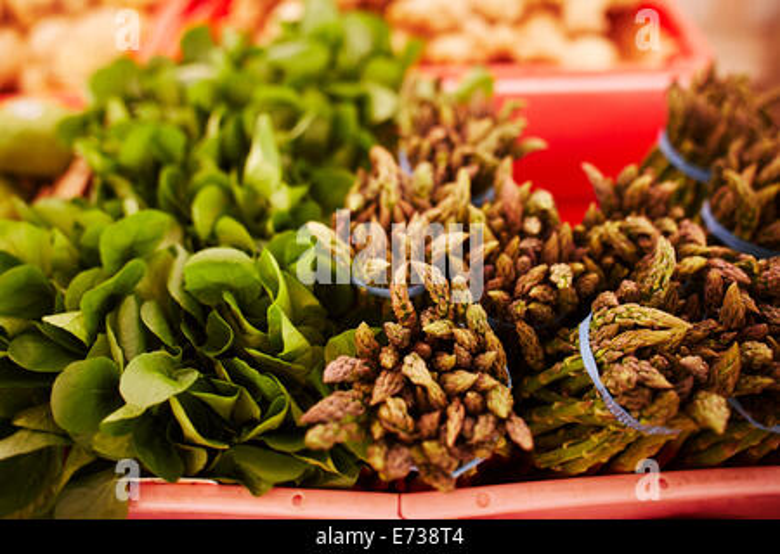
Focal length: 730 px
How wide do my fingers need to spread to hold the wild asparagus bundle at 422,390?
About 0.096 m.
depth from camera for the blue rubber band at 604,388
Approximately 0.318 m.
